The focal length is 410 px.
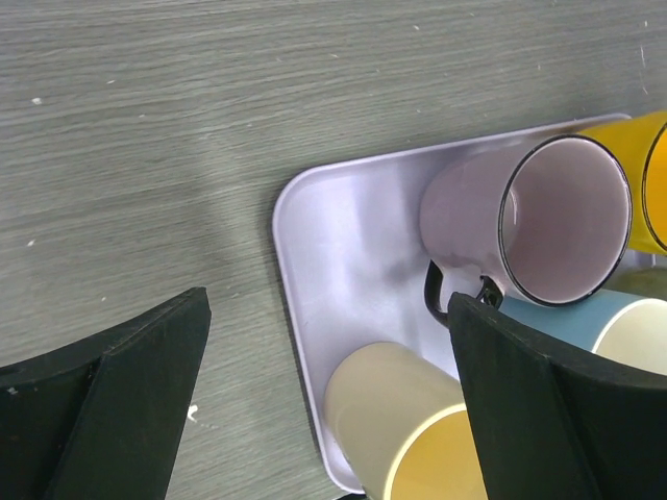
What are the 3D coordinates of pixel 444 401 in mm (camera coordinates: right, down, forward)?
(53, 71, 194)

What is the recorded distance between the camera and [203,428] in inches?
9.81

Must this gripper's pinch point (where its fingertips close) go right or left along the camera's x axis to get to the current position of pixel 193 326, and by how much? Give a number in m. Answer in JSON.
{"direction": "left", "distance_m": 0.043}

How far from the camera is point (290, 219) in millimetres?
249

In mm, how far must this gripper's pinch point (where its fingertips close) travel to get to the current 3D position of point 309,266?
108

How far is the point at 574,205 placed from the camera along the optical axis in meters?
0.242

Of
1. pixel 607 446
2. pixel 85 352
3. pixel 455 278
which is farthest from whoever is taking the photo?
pixel 455 278

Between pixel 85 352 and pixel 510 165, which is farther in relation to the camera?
pixel 510 165

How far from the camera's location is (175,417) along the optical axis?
0.117 meters

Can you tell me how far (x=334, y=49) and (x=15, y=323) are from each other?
23.6 cm

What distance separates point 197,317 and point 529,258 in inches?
8.49

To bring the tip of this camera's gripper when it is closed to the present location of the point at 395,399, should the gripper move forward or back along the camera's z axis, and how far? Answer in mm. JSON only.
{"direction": "forward", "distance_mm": 59}

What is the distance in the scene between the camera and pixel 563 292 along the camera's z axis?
0.218m

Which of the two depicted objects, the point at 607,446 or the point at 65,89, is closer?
the point at 607,446

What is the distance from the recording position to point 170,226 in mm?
231

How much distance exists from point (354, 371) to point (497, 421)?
0.153 metres

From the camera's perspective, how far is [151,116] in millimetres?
222

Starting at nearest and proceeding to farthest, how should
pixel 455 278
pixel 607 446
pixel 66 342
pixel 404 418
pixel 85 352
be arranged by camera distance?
pixel 607 446
pixel 85 352
pixel 404 418
pixel 66 342
pixel 455 278

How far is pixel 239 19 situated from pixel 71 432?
0.752ft

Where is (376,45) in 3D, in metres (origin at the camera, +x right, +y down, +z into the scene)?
(0.027, -0.131, 0.257)

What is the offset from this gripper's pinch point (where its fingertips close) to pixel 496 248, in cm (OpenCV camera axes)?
(8.0, -1.9, 4.5)

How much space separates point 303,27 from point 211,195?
0.376ft

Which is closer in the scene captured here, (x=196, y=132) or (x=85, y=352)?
(x=85, y=352)

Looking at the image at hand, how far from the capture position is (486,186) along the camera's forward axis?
20.4 cm

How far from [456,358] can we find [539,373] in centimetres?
5.6

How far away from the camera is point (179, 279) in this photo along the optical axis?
0.772ft

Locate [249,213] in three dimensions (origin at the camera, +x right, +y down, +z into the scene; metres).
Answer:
(-0.050, -0.023, 0.244)
